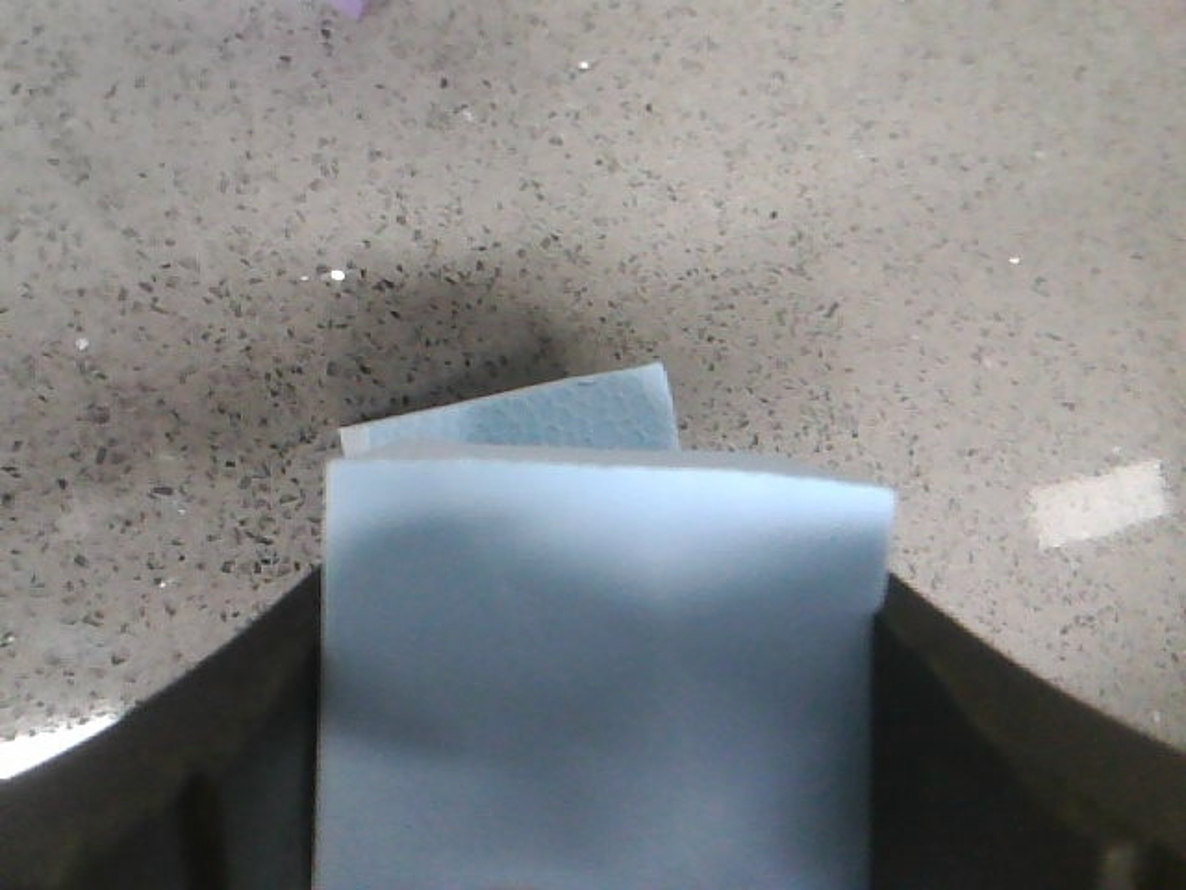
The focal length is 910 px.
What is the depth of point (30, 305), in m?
0.20
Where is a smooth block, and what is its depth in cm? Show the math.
Pixel: (599, 653)
Edges: (326, 665), (868, 683)
Apparent span = √((868 − 326)² + (683 − 665)²) = 542 px
Physical span ≈ 5.8 cm
Depth = focal length × physical span / apparent span = 910 × 5.8 / 542 = 9.7 cm
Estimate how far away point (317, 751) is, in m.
0.09
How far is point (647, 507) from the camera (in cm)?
9.6
